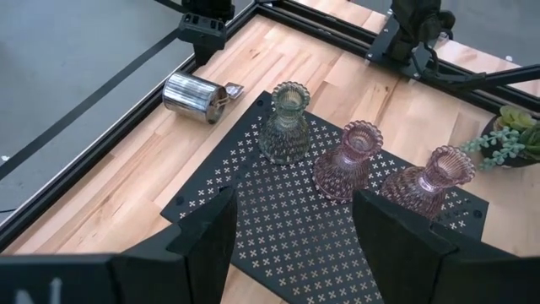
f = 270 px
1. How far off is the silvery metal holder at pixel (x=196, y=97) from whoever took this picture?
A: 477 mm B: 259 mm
A
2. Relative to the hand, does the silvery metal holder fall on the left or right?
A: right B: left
B
